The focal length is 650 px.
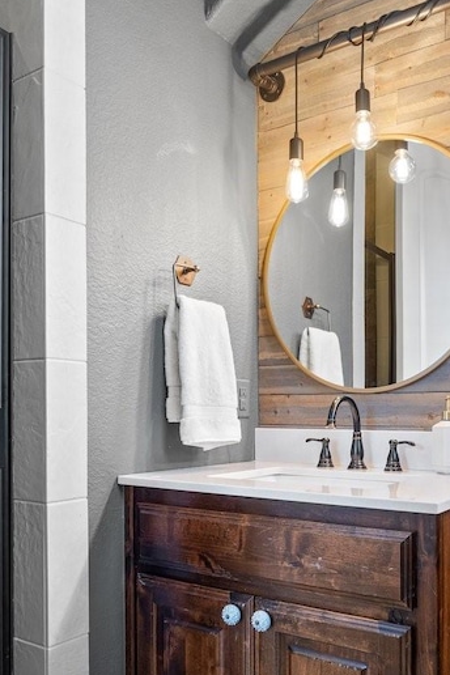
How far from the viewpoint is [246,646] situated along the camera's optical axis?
4.25ft

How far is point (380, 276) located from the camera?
1.87 meters

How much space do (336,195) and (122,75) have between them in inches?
26.3

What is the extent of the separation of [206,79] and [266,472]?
1.15m

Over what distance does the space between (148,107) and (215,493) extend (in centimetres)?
103

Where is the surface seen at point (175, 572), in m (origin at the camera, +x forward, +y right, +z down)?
(1.46, -0.12, 0.55)

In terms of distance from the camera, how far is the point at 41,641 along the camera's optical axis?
1371mm

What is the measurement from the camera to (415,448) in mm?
1705

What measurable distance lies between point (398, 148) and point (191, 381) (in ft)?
2.88

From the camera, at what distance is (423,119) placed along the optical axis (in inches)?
72.6

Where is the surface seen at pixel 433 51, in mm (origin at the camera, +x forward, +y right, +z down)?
(1840, 571, -762)

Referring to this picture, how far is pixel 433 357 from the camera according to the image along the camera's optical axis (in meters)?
1.72

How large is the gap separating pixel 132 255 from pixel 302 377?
64 centimetres

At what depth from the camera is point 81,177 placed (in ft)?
5.20

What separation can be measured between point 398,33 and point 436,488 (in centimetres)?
131

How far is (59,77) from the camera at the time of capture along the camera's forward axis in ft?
5.14

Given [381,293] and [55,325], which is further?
[381,293]

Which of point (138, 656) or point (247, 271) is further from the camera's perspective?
point (247, 271)

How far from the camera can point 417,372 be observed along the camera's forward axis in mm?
1746

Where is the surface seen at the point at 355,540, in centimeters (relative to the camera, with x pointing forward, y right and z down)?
(116, 25, 38)

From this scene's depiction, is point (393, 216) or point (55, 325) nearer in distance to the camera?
point (55, 325)
